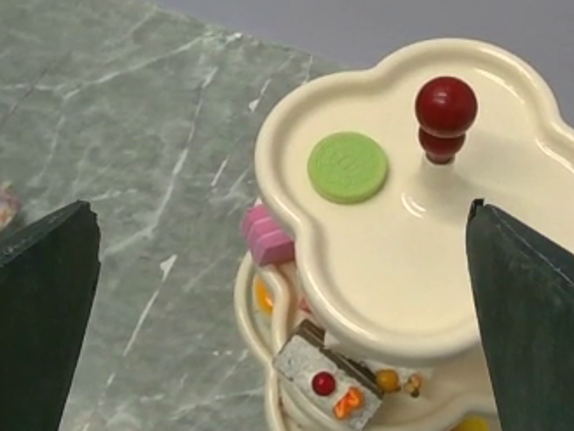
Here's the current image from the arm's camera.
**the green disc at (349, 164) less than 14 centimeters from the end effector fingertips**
no

